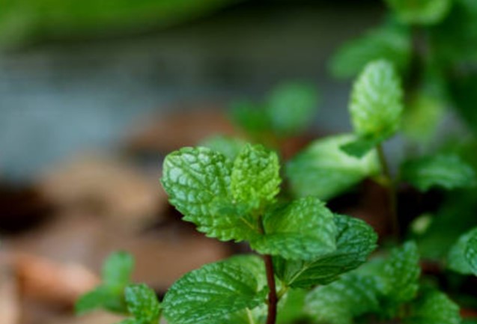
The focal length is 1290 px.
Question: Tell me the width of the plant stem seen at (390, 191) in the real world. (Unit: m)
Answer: 0.003 m

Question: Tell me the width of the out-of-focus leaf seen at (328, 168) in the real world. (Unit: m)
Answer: 0.021 m

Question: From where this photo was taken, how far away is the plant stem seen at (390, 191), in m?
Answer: 0.466 m

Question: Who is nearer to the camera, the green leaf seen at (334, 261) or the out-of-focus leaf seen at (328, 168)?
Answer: The green leaf

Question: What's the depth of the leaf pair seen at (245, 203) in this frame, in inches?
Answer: 14.2 in

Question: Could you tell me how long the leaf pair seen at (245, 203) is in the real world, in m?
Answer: 0.053 m

